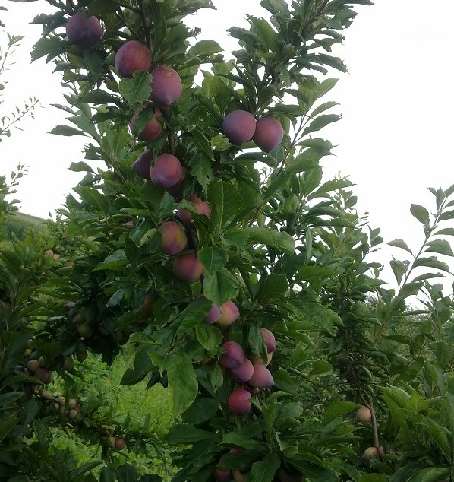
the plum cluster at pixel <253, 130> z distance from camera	1015 mm
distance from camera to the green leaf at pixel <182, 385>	929 mm
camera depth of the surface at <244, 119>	1009 mm
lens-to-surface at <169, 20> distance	986 mm
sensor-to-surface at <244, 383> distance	1074 mm
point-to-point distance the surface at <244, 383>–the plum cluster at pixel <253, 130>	358 mm
